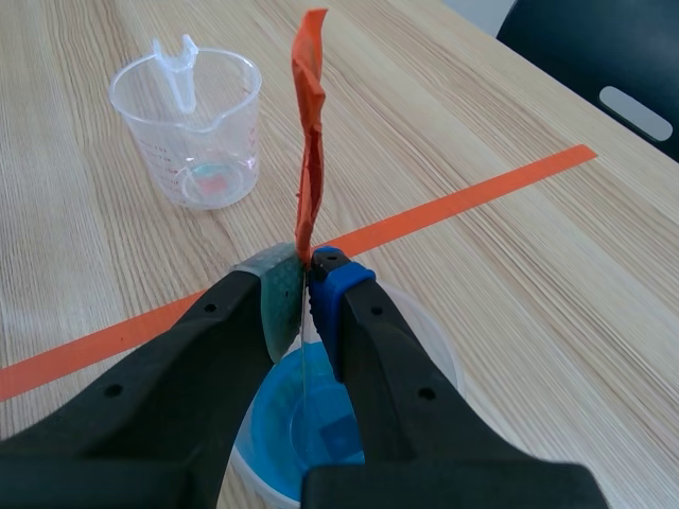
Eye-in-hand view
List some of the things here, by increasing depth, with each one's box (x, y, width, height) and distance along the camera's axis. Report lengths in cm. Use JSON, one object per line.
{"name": "clear bowl", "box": [231, 283, 233, 226], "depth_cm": 19.7}
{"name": "blue round object", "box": [248, 343, 116, 158], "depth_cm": 21.6}
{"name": "orange tape strip", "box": [0, 145, 596, 257], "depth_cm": 23.2}
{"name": "white plastic clip", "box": [153, 34, 46, 79], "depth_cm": 29.1}
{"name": "clear plastic measuring cup", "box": [109, 35, 152, 175], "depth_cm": 31.2}
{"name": "black chair", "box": [498, 0, 181, 161], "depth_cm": 55.8}

